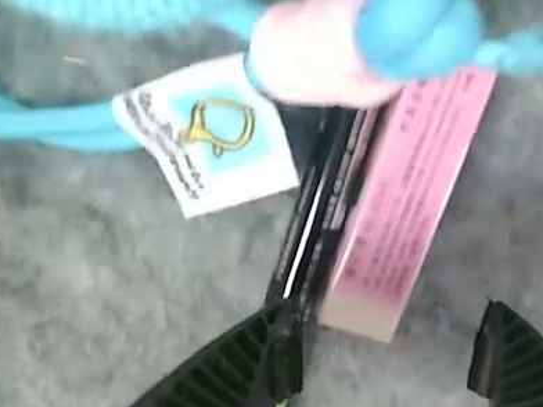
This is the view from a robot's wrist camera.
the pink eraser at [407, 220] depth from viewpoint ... 121 millimeters
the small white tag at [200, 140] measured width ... 26 millimeters
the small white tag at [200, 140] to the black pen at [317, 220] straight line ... 28 millimeters
